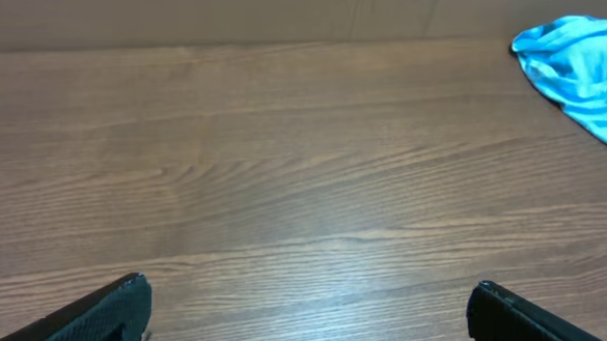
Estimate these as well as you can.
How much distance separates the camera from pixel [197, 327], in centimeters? 33.8 centimeters
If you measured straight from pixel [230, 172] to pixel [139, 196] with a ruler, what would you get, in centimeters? 11.3 centimeters
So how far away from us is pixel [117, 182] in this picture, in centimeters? 42.4 centimeters
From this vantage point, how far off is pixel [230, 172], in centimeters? 44.3 centimeters
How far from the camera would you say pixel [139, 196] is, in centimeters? 41.5 centimeters
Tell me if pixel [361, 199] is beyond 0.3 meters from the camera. yes
